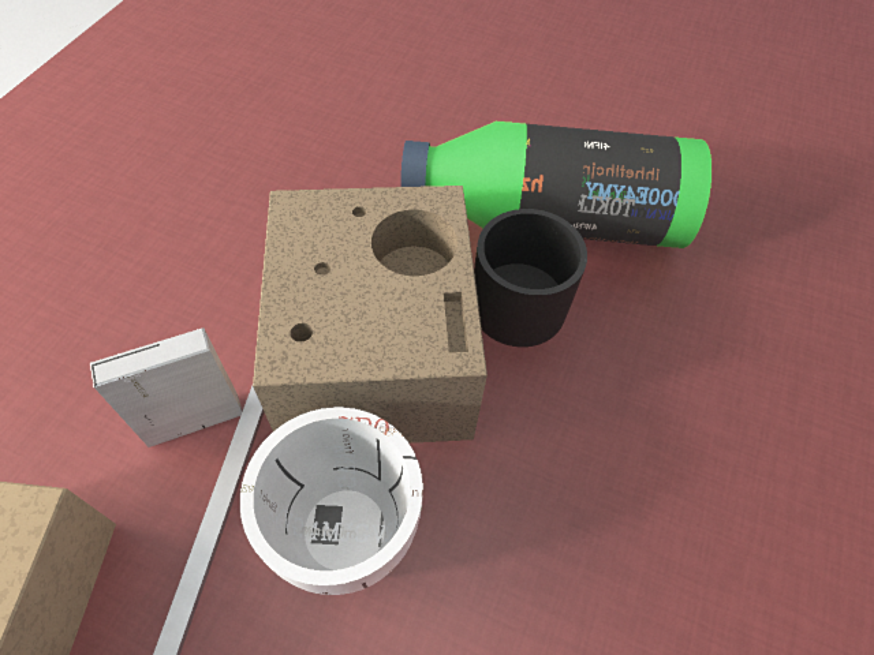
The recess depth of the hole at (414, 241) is 2.6 centimetres.
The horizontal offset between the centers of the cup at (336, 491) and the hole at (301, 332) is 6.2 centimetres.
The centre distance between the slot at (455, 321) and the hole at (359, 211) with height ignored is 7.1 centimetres.
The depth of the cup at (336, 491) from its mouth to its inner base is 5.3 centimetres.
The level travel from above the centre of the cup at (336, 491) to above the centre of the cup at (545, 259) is 14.5 centimetres.
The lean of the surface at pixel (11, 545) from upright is 90 degrees.
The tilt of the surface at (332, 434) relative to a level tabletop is 87 degrees.
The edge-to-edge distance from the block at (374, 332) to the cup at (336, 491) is 0.6 centimetres.
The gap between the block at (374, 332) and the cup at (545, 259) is 0.6 centimetres.
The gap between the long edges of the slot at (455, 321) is 0.8 centimetres.
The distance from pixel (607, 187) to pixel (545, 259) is 4.7 centimetres.
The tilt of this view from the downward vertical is 32 degrees.
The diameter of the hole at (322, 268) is 0.7 centimetres.
